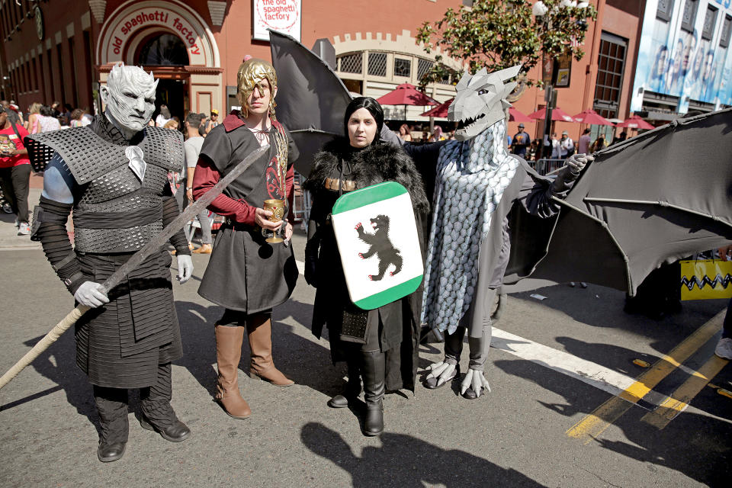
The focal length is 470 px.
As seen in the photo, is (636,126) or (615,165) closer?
(615,165)

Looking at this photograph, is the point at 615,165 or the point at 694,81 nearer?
the point at 615,165

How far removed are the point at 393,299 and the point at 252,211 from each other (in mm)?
927

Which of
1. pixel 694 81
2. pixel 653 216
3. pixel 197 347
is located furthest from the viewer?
pixel 694 81

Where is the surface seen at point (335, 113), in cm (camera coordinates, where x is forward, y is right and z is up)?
(339, -22, 93)

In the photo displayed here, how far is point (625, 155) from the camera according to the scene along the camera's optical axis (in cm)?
301

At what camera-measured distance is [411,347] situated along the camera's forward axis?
2.90 metres

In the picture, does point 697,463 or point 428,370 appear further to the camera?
point 428,370

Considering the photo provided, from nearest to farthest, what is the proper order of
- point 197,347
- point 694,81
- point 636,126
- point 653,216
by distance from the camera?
point 653,216, point 197,347, point 636,126, point 694,81

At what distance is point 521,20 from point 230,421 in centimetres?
938

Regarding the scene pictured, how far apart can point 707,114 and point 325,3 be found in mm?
12435

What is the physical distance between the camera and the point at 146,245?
2.16 meters

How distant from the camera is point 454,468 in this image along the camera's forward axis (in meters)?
2.49

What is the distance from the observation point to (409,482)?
7.79 ft

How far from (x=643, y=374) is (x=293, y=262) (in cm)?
286

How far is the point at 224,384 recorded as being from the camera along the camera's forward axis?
2.90m

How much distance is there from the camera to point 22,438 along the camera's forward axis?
255 centimetres

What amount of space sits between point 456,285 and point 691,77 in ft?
93.0

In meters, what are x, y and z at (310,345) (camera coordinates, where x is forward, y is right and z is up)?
(3.91, -0.46, -0.84)

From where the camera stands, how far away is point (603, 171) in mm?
3014

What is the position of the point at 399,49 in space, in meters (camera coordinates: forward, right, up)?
(14.88, 1.07, 6.11)

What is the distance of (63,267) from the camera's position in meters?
2.15

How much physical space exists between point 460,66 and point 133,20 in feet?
31.7
